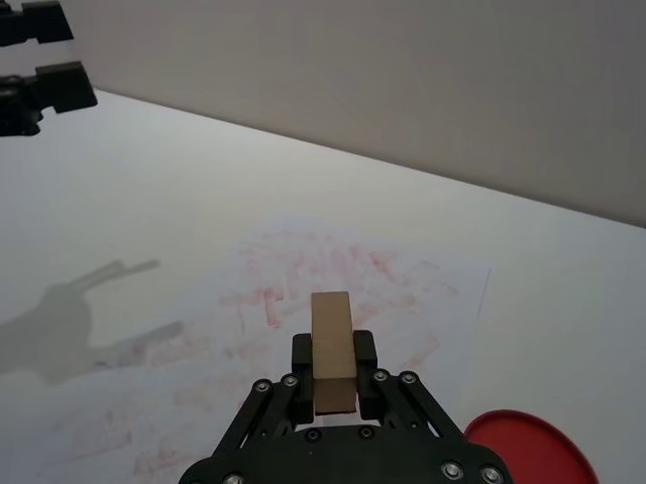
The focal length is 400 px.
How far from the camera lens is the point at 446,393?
0.234 meters

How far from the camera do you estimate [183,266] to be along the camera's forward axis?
12.75 inches

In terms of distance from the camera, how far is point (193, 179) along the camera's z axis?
45.2 centimetres

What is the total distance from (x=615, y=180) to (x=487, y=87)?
0.166 metres

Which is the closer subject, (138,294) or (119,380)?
(119,380)

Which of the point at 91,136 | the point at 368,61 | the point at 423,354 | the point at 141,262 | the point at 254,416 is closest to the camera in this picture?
the point at 254,416

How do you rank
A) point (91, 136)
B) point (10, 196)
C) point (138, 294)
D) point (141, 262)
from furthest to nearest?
point (91, 136)
point (10, 196)
point (141, 262)
point (138, 294)

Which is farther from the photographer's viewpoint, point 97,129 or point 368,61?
point 97,129

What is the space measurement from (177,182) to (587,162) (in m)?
0.446

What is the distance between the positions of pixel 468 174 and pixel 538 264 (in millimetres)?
176

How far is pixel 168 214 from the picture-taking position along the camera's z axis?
1.277ft

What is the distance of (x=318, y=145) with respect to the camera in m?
0.558

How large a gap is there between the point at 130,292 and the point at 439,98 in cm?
38.5

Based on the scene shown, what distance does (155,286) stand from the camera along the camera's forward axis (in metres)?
0.304

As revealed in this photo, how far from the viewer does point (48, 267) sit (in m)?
0.320

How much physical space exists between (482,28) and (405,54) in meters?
0.087

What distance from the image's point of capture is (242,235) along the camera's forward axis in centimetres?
36.2

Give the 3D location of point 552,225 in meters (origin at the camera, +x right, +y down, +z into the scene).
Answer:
(0.227, -0.017, 0.393)

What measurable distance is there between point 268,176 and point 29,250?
0.793 feet

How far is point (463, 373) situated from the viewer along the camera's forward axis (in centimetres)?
24.6

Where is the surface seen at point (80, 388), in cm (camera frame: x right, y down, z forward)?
(-14.3, 8.6, 23.0)

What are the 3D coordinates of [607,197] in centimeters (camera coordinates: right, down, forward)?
(30.1, -4.8, 41.9)

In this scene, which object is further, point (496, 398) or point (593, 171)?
point (593, 171)
